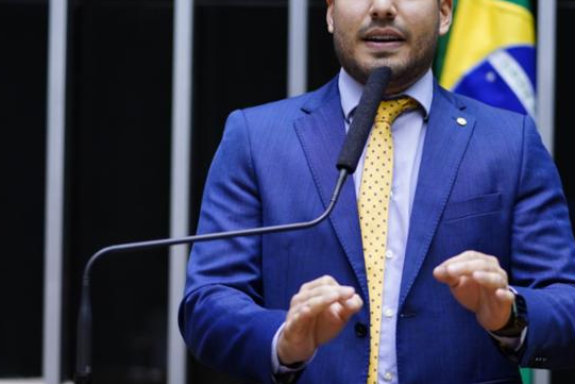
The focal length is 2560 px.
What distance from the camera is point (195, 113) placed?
8.62 metres

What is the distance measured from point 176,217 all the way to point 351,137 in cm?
438

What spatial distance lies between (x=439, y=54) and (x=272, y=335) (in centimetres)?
412

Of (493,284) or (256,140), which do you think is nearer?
(493,284)

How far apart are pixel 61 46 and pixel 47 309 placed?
33.4 inches

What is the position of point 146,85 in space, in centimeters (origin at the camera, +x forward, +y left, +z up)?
(862, 48, 36)

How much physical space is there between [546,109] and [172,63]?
1344 mm

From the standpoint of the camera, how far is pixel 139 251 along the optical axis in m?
8.70

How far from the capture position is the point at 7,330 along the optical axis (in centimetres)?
855

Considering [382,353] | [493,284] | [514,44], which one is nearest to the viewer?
[493,284]

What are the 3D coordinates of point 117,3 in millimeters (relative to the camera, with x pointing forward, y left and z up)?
(8674, 576, 638)

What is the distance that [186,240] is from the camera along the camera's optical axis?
12.2 ft

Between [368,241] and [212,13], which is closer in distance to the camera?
[368,241]

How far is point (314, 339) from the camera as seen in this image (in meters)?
3.80

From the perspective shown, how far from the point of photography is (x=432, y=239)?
4.42m

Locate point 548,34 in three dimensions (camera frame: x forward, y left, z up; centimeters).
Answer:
(818, -84, 50)

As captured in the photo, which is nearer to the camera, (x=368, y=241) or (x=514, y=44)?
(x=368, y=241)

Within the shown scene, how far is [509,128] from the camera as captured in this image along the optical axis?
4.72 metres

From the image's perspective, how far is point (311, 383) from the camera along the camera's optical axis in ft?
14.2

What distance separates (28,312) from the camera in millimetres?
8548

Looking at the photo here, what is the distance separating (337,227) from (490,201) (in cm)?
30

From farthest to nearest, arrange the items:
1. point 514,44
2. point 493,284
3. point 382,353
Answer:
point 514,44, point 382,353, point 493,284

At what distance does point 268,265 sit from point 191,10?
3.91 m
